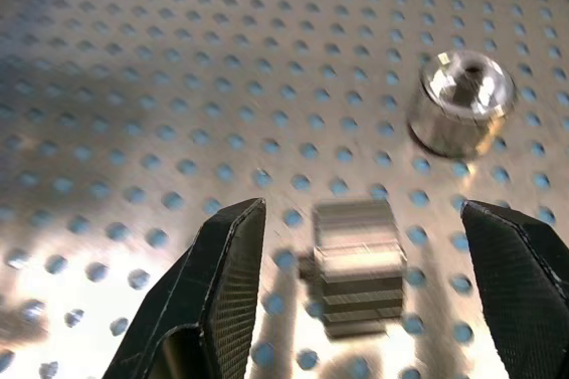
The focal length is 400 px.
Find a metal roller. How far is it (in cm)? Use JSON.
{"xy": [463, 101], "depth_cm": 14.4}
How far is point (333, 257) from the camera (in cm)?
10.2
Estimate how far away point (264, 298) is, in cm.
12.8
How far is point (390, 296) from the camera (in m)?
0.107
